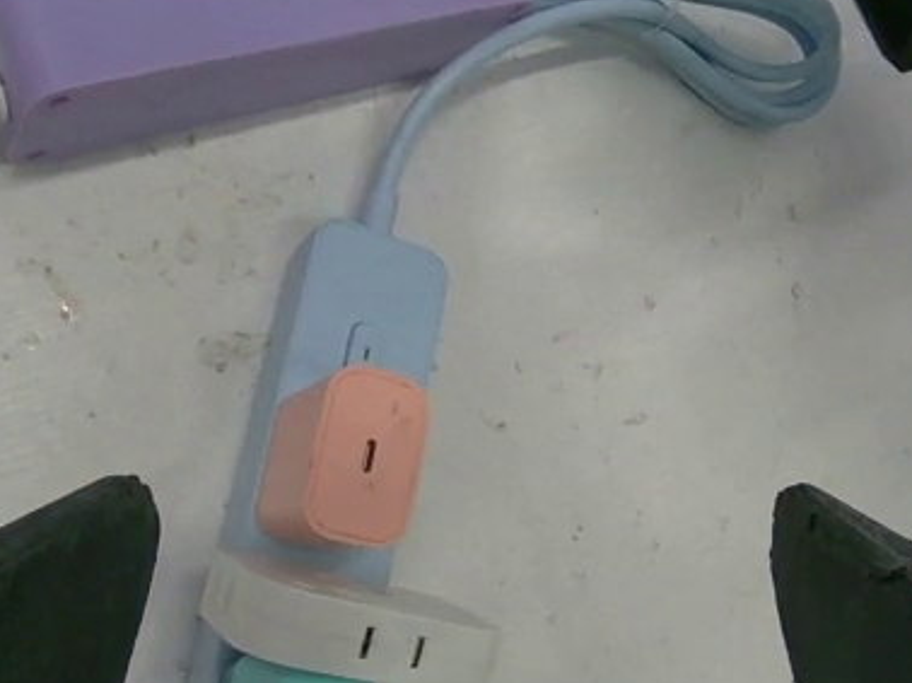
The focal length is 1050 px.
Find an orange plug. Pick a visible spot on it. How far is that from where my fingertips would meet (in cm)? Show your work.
Where the fingertips would meet: pixel (460, 501), depth ≈ 14.9 cm
Orange plug: pixel (341, 471), depth ≈ 24.8 cm
Ahead = object depth − fingertip depth = 24.8 − 14.9 = 9.9 cm
Right of the fingertips ≈ -3.2 cm
Down from the fingertips ≈ 0.4 cm
Straight-line distance = √(ahead² + right² + down²) = √(9.9² + (-3.2)² + 0.4²) = 10.4 cm
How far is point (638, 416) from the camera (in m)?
0.381
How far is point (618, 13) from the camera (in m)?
0.384
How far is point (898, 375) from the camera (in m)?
0.456
